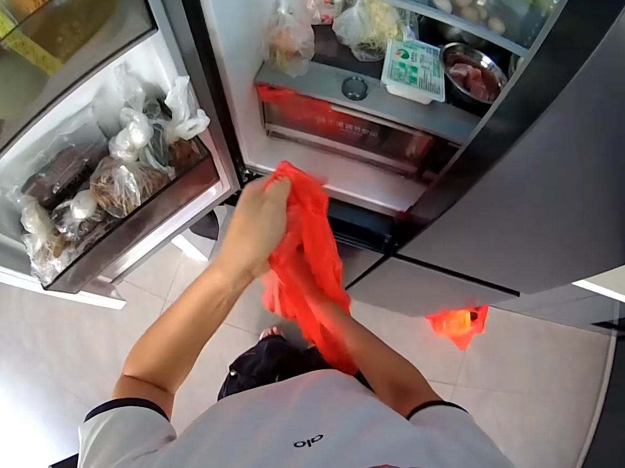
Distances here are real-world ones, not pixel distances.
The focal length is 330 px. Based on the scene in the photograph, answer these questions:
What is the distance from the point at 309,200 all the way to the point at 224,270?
4.25 inches

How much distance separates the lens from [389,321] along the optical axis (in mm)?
1489

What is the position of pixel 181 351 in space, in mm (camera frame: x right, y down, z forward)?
(-137, 128, 315)

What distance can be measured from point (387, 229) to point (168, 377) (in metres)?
0.581

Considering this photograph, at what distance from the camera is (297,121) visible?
24.06 inches

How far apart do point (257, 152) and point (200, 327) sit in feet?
1.543

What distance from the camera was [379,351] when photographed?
0.470 m

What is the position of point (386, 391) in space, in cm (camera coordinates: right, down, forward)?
(11.1, 22.6, 42.4)

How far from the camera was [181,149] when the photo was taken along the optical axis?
0.372 meters

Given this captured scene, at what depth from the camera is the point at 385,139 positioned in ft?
2.003

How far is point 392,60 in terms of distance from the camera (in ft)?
1.629

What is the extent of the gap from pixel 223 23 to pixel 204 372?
4.588ft

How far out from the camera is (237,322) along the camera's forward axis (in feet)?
4.333

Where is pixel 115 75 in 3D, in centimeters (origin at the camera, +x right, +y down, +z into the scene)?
(-21.2, -17.4, 28.0)

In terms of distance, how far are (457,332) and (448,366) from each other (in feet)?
0.706

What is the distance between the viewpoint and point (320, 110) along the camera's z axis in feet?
1.859

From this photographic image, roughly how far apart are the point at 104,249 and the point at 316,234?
0.249 m

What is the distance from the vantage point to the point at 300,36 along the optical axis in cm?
47.4
